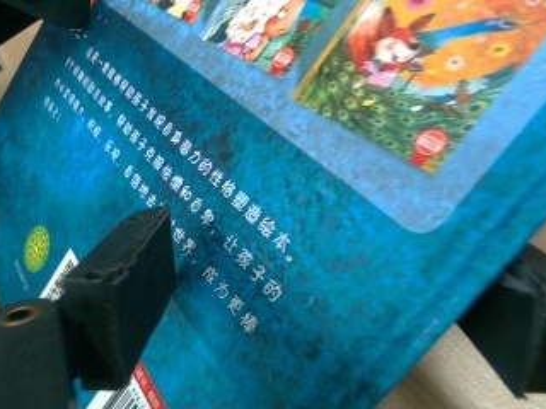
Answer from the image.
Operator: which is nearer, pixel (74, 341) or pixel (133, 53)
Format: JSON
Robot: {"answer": "pixel (74, 341)"}
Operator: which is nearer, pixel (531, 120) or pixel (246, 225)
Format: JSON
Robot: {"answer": "pixel (531, 120)"}
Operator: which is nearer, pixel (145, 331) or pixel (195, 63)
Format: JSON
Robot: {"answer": "pixel (145, 331)"}
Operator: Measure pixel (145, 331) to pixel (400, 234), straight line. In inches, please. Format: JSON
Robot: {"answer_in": 2}
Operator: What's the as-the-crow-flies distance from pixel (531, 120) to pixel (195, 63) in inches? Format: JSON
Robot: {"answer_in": 3}
